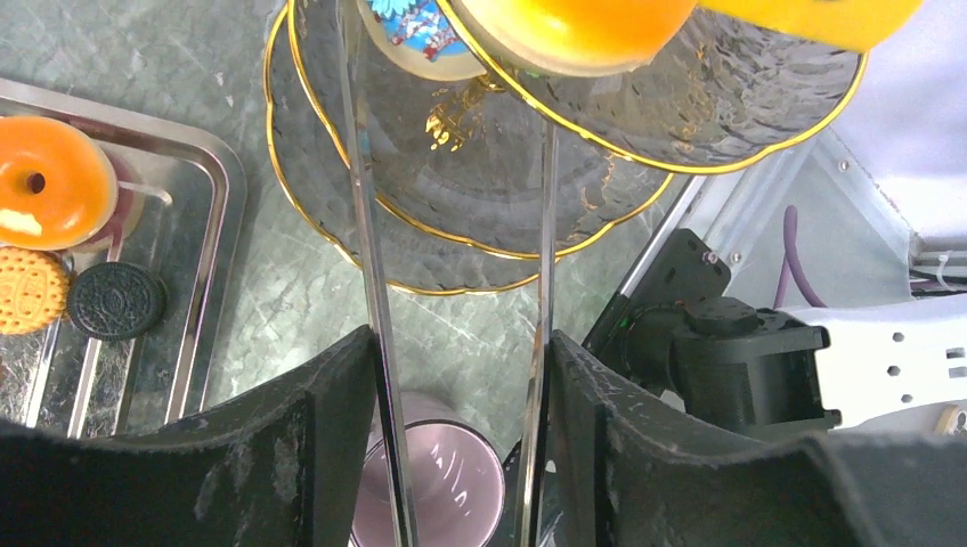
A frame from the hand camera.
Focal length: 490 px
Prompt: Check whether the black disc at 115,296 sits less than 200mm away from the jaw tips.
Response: No

